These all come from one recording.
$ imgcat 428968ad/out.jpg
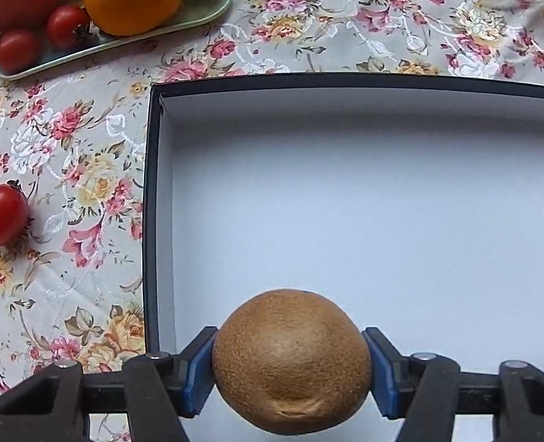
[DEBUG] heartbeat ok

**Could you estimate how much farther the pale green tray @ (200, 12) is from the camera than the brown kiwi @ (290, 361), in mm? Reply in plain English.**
Relative to the camera, the pale green tray @ (200, 12) is deeper than the brown kiwi @ (290, 361) by 164 mm.

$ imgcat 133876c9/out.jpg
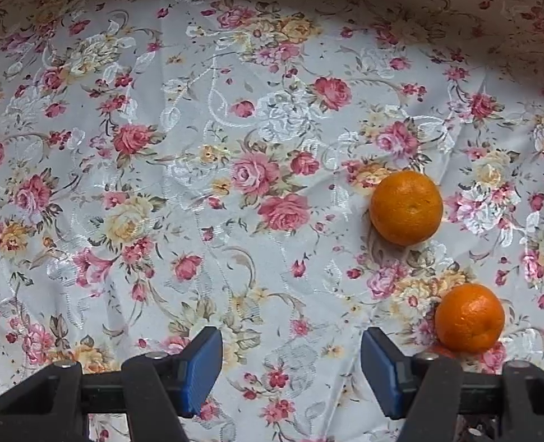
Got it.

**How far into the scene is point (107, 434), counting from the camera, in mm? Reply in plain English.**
The camera is separated from point (107, 434) by 215 mm.

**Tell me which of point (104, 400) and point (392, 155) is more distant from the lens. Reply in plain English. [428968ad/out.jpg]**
From the camera's viewpoint, the farther of point (104, 400) and point (392, 155) is point (392, 155).

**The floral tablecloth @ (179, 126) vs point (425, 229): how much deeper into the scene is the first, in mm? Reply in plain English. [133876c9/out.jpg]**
Along the viewing axis, the floral tablecloth @ (179, 126) lies beyond point (425, 229) by 37 mm.

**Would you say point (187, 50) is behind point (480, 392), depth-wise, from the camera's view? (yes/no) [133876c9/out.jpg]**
Yes

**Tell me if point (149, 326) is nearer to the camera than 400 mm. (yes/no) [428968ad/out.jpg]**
Yes

